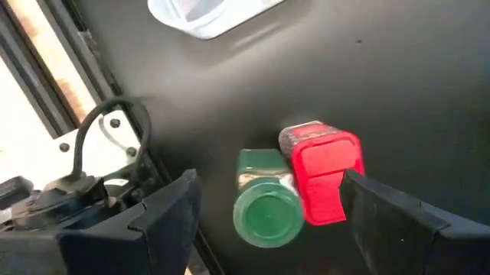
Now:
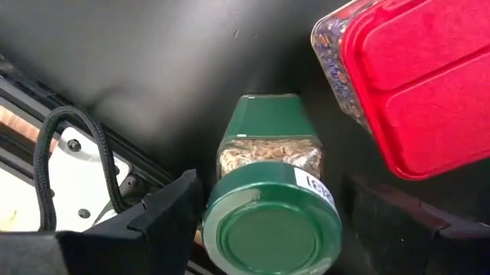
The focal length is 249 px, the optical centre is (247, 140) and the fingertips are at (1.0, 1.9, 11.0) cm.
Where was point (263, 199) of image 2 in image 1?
[267, 191]
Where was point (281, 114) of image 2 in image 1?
[268, 158]
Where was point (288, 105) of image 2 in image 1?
[272, 154]
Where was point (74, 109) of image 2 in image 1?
[131, 101]
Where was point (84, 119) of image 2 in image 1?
[133, 110]
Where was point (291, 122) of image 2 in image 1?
[274, 162]
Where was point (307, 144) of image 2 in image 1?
[284, 172]
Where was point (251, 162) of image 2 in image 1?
[258, 177]
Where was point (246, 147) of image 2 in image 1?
[253, 172]
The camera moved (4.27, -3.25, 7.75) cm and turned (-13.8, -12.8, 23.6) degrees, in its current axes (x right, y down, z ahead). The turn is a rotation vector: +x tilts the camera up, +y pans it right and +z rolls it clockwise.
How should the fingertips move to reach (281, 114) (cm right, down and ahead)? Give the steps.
In image 1: (268, 158)
Lens distortion: small
With the camera's turn undone = (268, 158) rotated by (13.8, 12.8, -23.6) degrees = (319, 76)
Disparity in x = 319 − 281 = 38 px
Pixels from centre = 319 − 247 = 72 px
Depth = (focal length × move right − pixels from centre × move ahead) / disparity = (249 × 4.27 − 72 × 7.75) / 38 = (1063.23 − 558) / 38 = 505.23 / 38 = 13.3 cm
Right of the camera = (x − centre x) × depth / focal length = (281 − 247) × 13.3 / 249 = 1.8 cm
Down from the camera = (y − centre y) × depth / focal length = (114 − 140) × 13.3 / 249 = -1.4 cm
From the fingertips = (right, down, depth) − fingertips = (1.8, -1.4, 13.3) − (1.0, 1.9, 11.0) = (0.8, -3.3, 2.3) cm
Between the fingers? no
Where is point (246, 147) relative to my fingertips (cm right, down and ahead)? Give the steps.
In image 1: (253, 172)
Lens distortion: small
With the camera's turn undone = (253, 172) rotated by (13.8, 12.8, -23.6) degrees = (309, 96)
Disparity in x = 309 − 246 = 63 px
Pixels from centre = 309 − 247 = 62 px
Depth = (focal length × move right − pixels from centre × move ahead) / disparity = (249 × 4.27 − 62 × 7.75) / 63 = (1063.23 − 480.5) / 63 = 582.73 / 63 = 9.2 cm
Right of the camera = (x − centre x) × depth / focal length = (246 − 247) × 9.2 / 249 = 0.0 cm
Down from the camera = (y − centre y) × depth / focal length = (147 − 140) × 9.2 / 249 = 0.3 cm
From the fingertips = (right, down, depth) − fingertips = (0.0, 0.3, 9.2) − (1.0, 1.9, 11.0) = (-1.0, -1.6, -1.8) cm
Between the fingers? no
